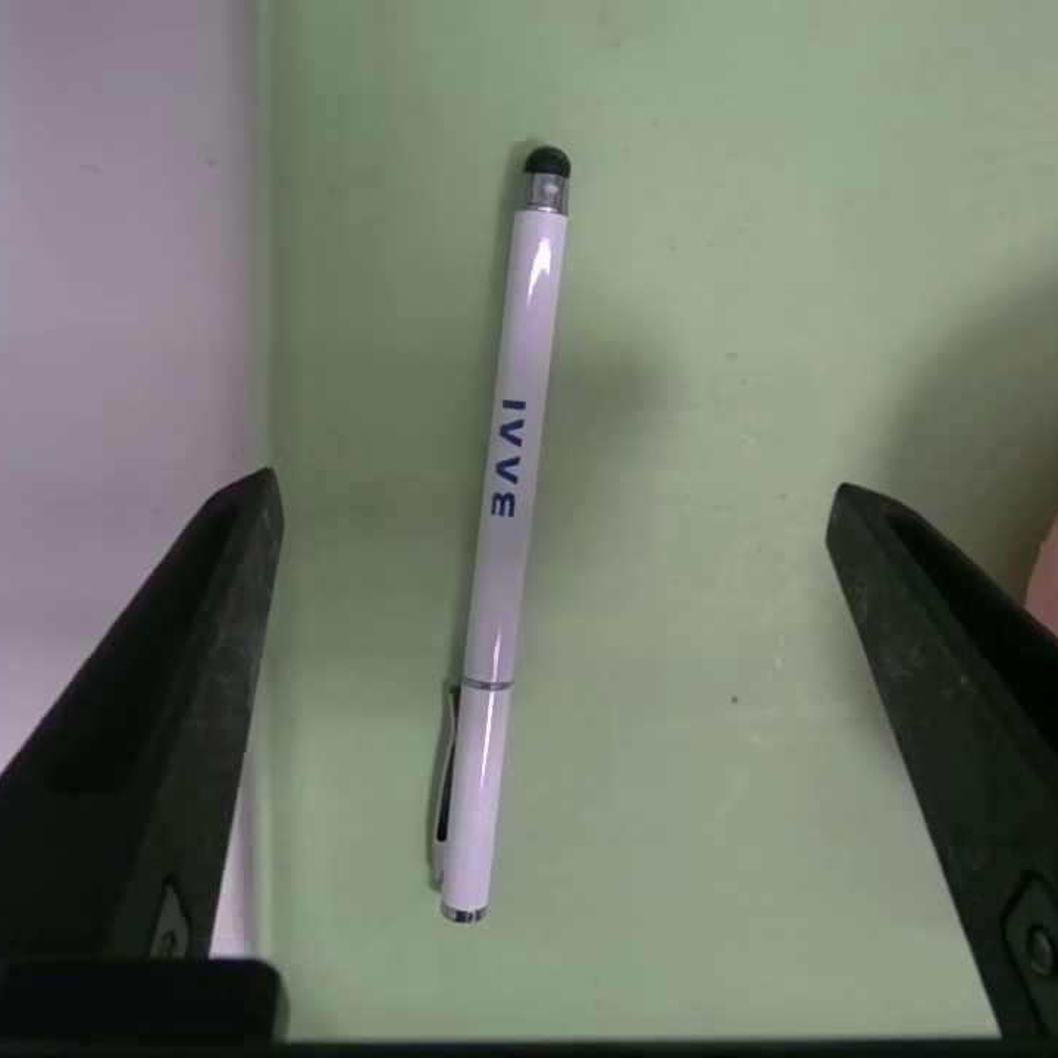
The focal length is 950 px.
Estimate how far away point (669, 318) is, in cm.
17.1
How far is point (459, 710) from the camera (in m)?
0.18
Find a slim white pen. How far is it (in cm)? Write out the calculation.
Location: (469, 813)
Endpoints: (456, 922), (546, 147)
Span in pixels = √((546 - 456)² + (922 - 147)²) = 780 px
Actual span ≈ 14.6 cm
Depth = focal length × actual span / span in pixels = 950 × 14.6 / 780 = 17.8 cm
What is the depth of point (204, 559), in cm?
10.1
